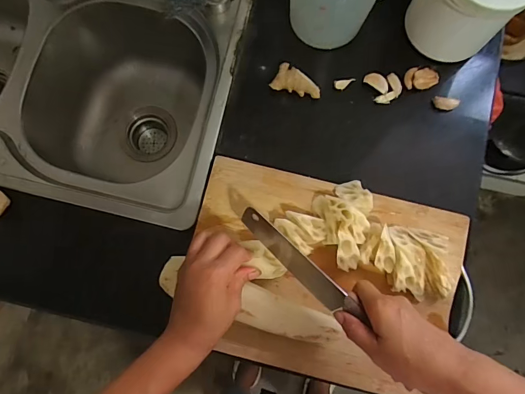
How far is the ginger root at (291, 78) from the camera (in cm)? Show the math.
Edge pixels: (276, 73), (319, 98)
Physical size ≈ 6.7 cm
Apparent size = sqrt((319 - 276)^2 + (98 - 73)^2) = 50 px
Focal length ≈ 380 px
Distance from the camera = focal length * physical size / apparent size = 380 * 6.7 / 50 = 50.9 cm
